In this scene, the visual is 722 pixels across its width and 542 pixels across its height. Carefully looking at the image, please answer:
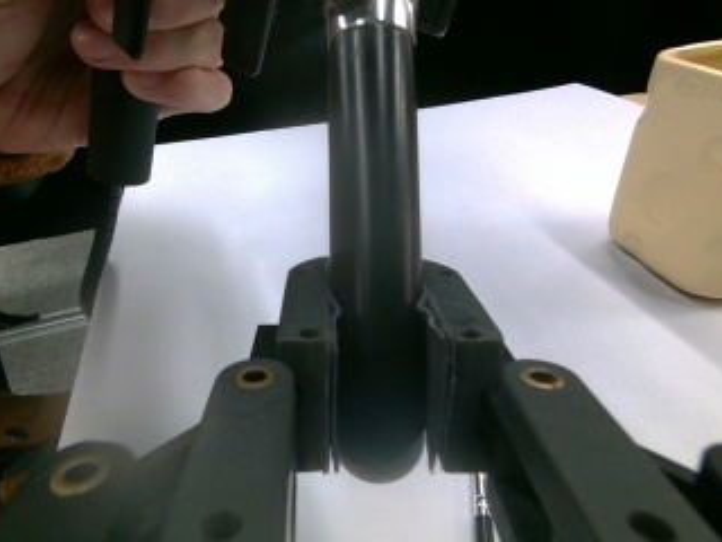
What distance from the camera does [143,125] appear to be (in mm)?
176

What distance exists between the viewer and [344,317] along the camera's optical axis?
0.09m

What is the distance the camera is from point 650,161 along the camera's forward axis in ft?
0.87

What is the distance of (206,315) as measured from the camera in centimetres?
27.0

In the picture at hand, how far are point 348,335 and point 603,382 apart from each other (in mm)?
180

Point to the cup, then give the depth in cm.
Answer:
(718, 170), 23.0 cm

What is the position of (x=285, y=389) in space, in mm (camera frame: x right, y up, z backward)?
(-10, -16, -65)

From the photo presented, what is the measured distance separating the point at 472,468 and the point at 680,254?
236mm

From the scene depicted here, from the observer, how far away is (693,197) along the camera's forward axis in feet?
0.80

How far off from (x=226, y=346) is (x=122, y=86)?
5.26 inches

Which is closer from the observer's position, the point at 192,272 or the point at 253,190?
the point at 192,272

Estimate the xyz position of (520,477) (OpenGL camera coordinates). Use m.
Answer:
(0.020, -0.026, -0.062)

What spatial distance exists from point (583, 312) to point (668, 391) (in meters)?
0.06

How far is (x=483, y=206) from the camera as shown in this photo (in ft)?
1.17

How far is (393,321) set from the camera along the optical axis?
0.279 ft

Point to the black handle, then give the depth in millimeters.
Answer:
[373,226], 82 millimeters

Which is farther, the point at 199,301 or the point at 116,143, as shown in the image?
the point at 199,301

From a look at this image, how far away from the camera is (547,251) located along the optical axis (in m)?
0.31

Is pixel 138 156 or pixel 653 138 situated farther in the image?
pixel 653 138
